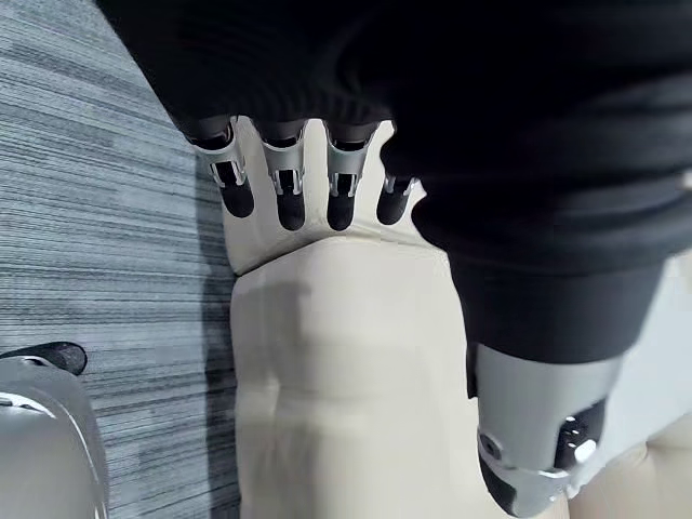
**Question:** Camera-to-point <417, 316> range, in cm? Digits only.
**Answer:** 38.3

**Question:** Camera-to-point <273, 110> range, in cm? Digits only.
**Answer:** 7.8

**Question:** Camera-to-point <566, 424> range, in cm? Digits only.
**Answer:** 7.5

